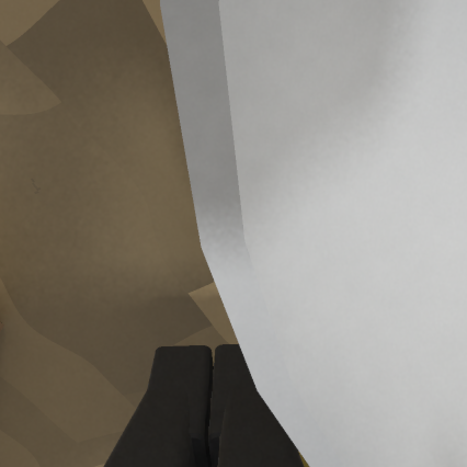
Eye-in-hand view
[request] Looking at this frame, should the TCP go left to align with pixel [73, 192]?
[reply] Yes.
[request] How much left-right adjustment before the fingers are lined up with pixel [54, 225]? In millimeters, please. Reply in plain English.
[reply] Compared with the fingertips, pixel [54, 225] sits off to the side by 34mm to the left.
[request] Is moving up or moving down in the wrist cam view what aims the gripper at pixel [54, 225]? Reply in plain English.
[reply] In my own camera frame, to point at pixel [54, 225] I have to go up.
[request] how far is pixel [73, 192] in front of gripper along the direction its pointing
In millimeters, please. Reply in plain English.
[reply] The forward offset of pixel [73, 192] from the gripper's fingertips along the approach axis is 18mm.
